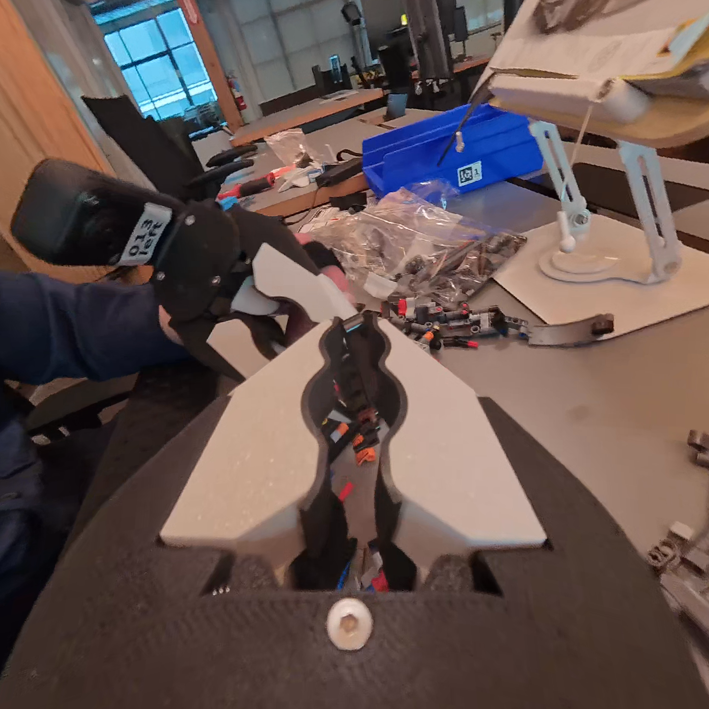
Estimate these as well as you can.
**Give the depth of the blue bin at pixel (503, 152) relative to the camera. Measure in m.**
~0.640 m.

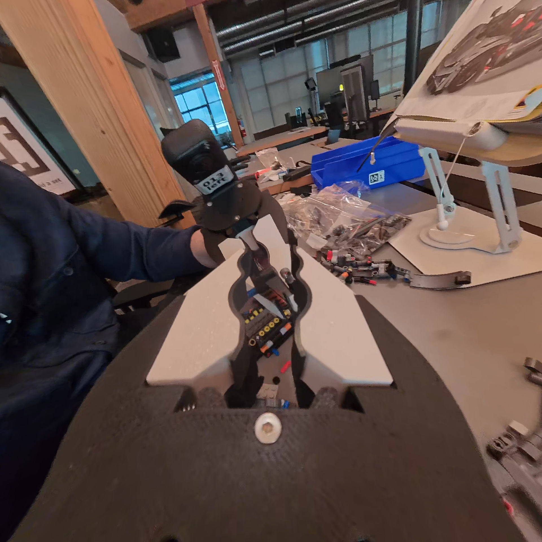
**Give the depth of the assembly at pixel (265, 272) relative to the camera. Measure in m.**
~0.155 m.

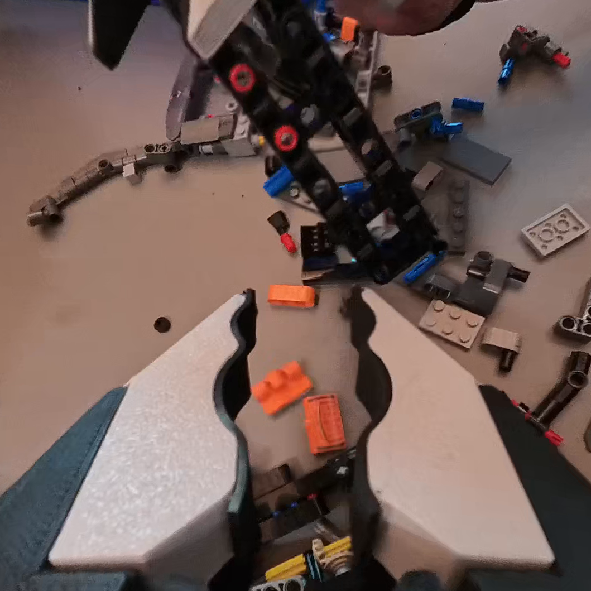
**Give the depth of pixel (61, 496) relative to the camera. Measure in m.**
~0.069 m.

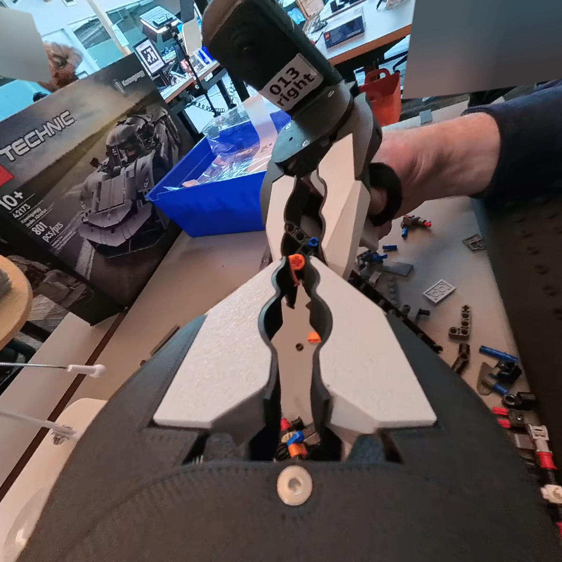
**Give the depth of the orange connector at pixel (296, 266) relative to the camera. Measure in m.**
~0.139 m.

